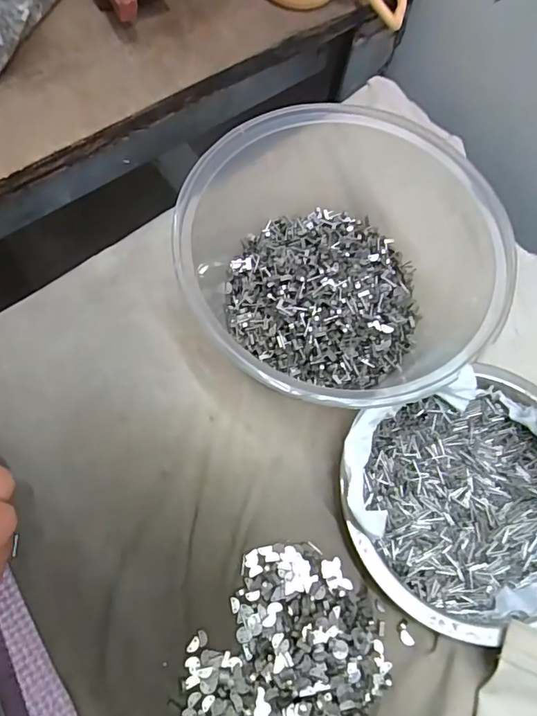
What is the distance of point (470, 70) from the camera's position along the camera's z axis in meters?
0.325

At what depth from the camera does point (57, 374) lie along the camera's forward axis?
0.783ft

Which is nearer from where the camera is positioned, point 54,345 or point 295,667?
point 295,667

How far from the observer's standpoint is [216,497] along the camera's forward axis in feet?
0.736

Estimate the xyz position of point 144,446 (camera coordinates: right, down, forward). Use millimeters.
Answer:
(-61, 43, 231)

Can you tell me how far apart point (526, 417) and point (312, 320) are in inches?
4.57

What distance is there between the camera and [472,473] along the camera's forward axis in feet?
0.761

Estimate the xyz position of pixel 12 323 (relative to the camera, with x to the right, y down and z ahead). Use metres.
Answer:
(-0.134, -0.018, 0.247)

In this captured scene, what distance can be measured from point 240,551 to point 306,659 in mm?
51

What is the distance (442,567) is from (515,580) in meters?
0.034

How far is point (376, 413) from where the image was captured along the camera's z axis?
0.217 meters

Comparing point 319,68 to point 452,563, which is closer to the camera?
point 452,563

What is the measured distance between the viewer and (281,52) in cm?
29.2

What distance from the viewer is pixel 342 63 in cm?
33.1

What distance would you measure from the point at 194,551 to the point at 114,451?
61 mm

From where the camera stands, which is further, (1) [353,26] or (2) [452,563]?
(1) [353,26]

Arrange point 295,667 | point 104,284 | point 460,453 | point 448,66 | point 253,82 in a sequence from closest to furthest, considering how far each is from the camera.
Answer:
1. point 295,667
2. point 460,453
3. point 104,284
4. point 253,82
5. point 448,66

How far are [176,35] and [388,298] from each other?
0.204m

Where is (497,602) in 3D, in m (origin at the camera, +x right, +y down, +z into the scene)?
(0.103, 0.110, 0.213)

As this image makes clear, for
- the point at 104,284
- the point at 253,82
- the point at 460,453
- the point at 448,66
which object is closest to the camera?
the point at 460,453

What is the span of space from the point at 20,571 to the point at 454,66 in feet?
1.323

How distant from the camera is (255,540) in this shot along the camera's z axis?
21.9 cm

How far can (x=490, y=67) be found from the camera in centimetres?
32.0
